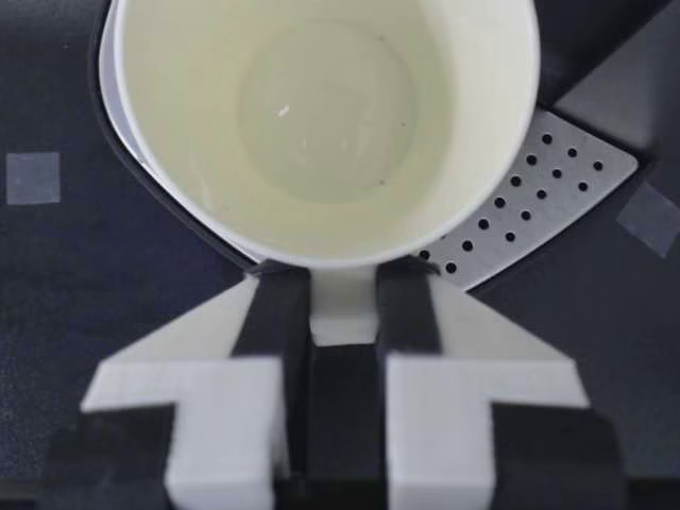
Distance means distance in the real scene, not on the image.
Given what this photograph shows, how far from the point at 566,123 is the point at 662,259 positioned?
2.76 inches

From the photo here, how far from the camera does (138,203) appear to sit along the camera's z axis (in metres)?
0.24

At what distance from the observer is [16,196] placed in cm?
24.0

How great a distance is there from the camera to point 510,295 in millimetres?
246

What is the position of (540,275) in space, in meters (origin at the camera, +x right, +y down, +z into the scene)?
(0.074, 0.004, 0.246)

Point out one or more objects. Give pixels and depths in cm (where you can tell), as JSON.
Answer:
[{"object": "handle", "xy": [342, 304]}, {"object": "cup tray", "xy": [542, 181], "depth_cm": 21.5}]

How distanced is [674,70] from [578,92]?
0.03m

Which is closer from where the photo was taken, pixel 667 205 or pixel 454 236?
pixel 454 236

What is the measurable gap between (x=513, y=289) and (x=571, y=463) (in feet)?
0.63

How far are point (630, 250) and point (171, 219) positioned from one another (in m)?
0.17

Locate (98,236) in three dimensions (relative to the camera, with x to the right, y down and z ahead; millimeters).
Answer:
(-85, -10, 240)

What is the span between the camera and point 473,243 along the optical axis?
213 mm

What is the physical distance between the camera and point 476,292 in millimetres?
212

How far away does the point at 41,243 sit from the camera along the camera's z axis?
0.24m

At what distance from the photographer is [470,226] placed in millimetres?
213

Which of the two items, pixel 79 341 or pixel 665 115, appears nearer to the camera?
pixel 665 115

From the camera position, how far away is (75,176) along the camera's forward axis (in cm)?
24.1
